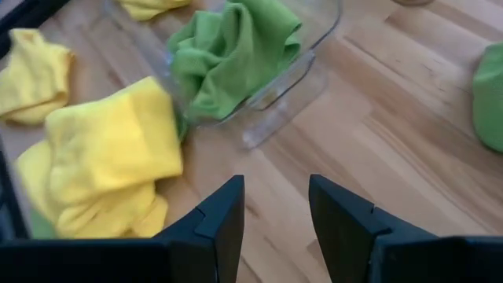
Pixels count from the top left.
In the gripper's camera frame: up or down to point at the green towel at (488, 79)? Direction: up.
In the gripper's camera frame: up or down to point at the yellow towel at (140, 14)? Direction: up.
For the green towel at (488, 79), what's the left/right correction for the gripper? About 0.205 m right, I think.
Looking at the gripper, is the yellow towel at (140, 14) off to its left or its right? Left, I think.
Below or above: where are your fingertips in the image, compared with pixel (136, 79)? The fingertips appear below pixel (136, 79) in the image.
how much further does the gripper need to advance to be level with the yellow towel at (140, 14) Approx. 0.379 m.
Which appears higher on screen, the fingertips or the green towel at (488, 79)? In the photo, the green towel at (488, 79) appears higher than the fingertips.
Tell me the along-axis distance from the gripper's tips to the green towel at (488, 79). The green towel at (488, 79): 0.145 m.
